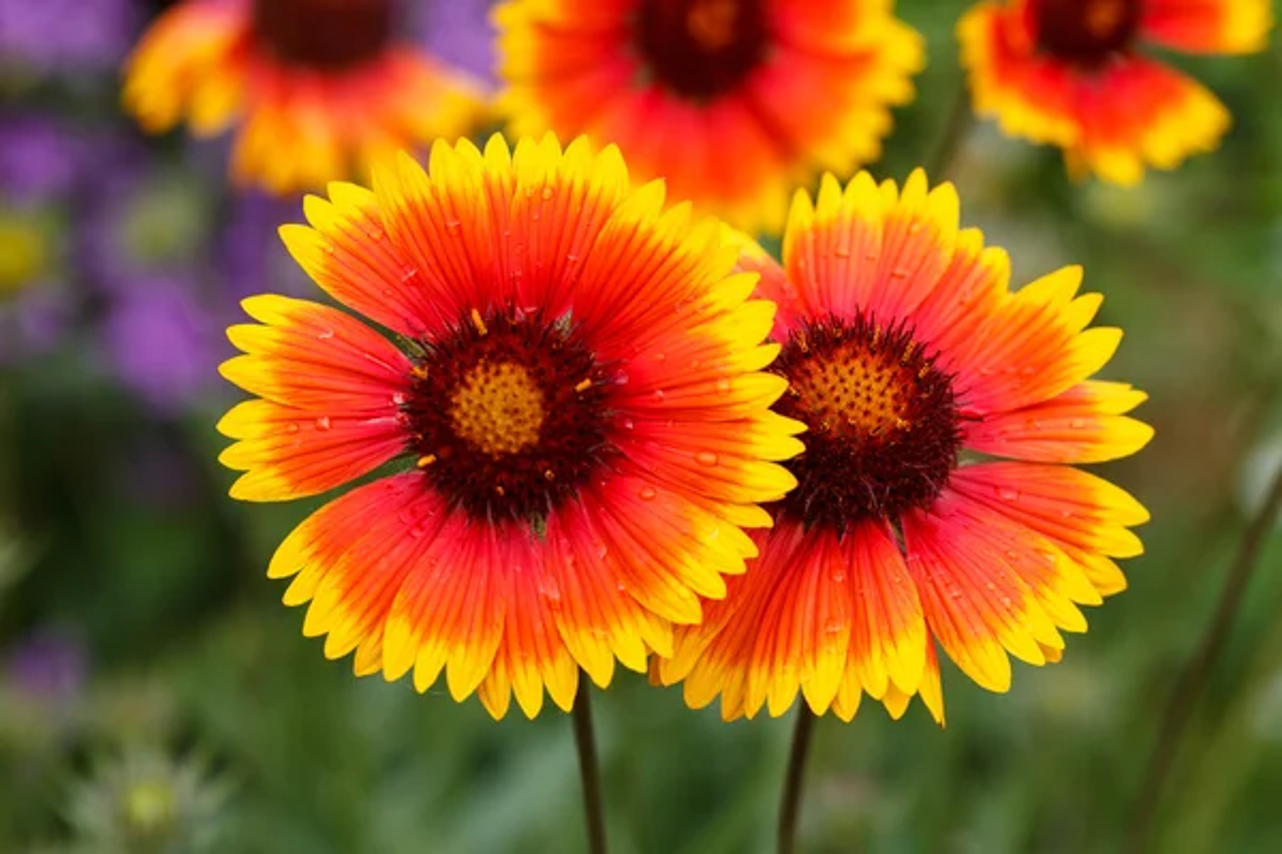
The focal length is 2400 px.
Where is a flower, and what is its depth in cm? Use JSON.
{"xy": [509, 419], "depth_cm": 29.0}
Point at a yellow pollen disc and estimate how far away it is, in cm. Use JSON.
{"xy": [853, 396], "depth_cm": 28.8}
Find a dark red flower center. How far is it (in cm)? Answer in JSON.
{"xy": [866, 421], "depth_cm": 28.9}
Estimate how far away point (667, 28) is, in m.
0.430
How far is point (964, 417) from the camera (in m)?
0.299
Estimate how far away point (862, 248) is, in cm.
30.5
